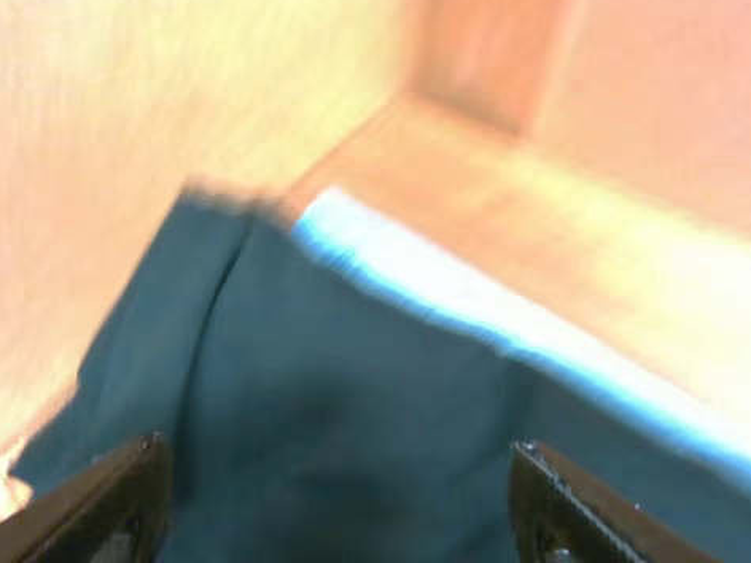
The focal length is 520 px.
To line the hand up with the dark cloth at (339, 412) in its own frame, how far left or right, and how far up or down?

left: 0.2cm; down: 12.0cm

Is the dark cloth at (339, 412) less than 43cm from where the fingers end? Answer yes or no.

yes

